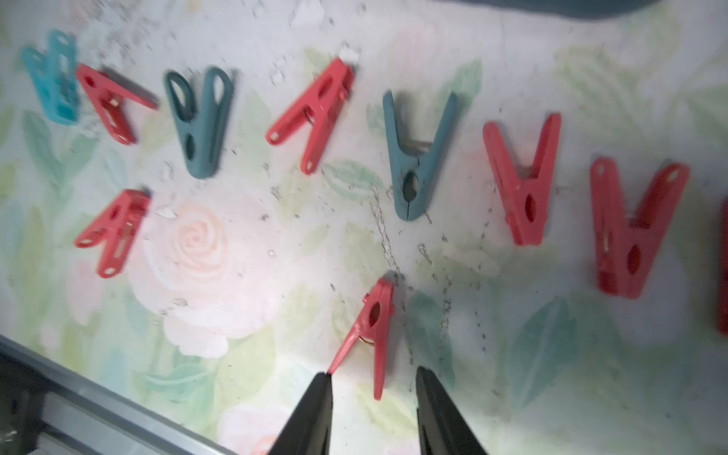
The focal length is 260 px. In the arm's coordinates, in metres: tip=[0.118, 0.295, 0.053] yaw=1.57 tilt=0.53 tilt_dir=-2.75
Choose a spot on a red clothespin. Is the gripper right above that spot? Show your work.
Red clothespin: pixel (374, 327)
Spot straight below the gripper: (384, 343)
Error right in the image ≈ -0.005 m
Error up in the image ≈ 0.008 m
Image right, in the arm's axes = (cos(yaw), sin(yaw)) = (cos(1.57), sin(1.57)) = (0.001, 1.000)
Image up, in the arm's axes = (-sin(yaw), cos(yaw)) = (-1.000, 0.001)
Move = error right × image right + error up × image up = -0.005 × (0.001, 1.000) + 0.008 × (-1.000, 0.001) = (-0.008, -0.005) m
New position = tip + move = (0.118, 0.295) + (-0.008, -0.005) = (0.110, 0.290) m
Length of the move = √((-0.008)² + (-0.005)²) = 0.009 m
Lined up (within 0.02 m)? 0.009 < 0.02, so yes
